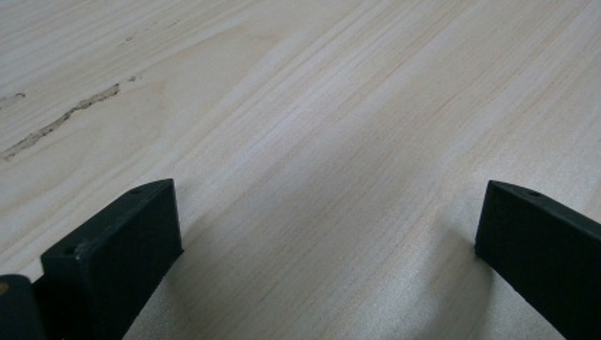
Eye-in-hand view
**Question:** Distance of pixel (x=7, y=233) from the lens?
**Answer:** Approximately 10.0 cm

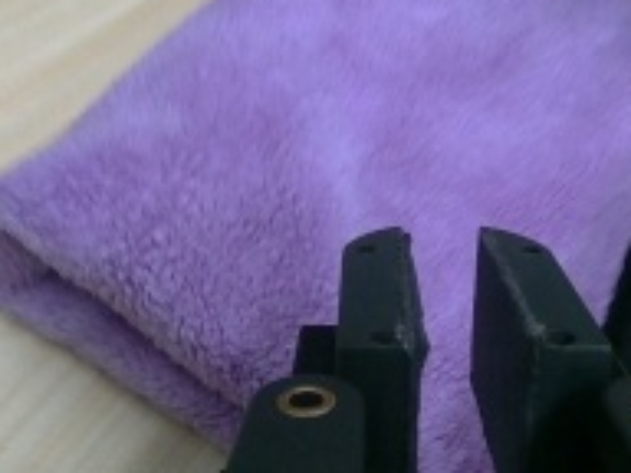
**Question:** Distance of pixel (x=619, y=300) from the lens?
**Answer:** Approximately 18.4 cm

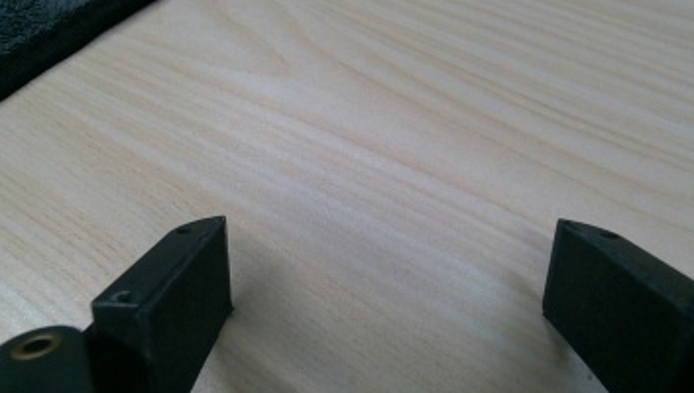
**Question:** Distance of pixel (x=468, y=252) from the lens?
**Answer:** Approximately 11.1 cm

